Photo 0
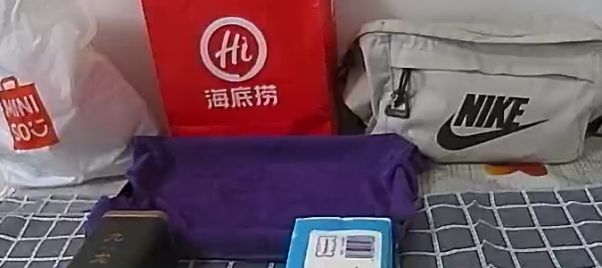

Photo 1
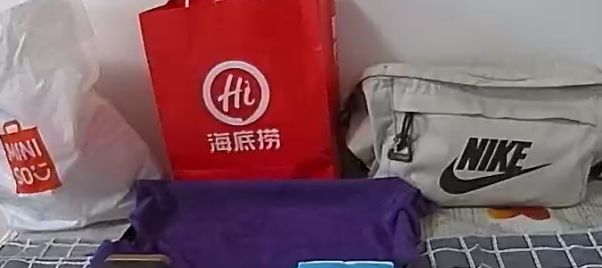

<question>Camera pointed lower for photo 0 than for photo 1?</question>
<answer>yes</answer>
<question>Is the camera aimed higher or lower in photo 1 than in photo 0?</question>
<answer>higher</answer>
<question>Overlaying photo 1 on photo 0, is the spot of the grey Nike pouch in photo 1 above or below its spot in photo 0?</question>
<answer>below</answer>
